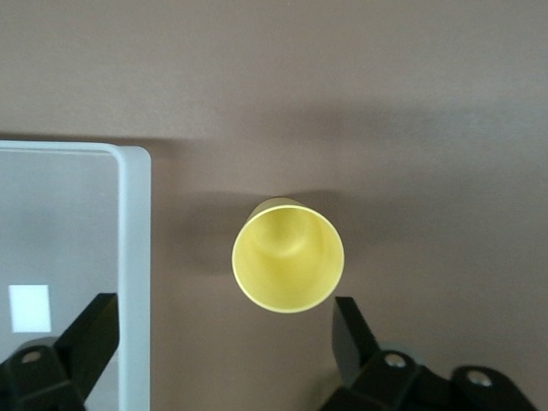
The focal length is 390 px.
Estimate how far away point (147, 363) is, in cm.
35.7
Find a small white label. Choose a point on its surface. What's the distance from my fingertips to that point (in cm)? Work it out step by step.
Where the fingertips would meet: at (226, 320), depth ≈ 16.4 cm
Small white label: at (28, 309), depth ≈ 36.0 cm
Ahead = object depth − fingertip depth = 36.0 − 16.4 = 19.6 cm
Right of the fingertips ≈ -19.4 cm
Down from the fingertips ≈ 6.4 cm
Total distance = √(ahead² + right² + down²) = √(19.6² + (-19.4)² + 6.4²) = 28.3 cm
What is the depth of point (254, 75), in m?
0.34
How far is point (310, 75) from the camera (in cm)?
33.5
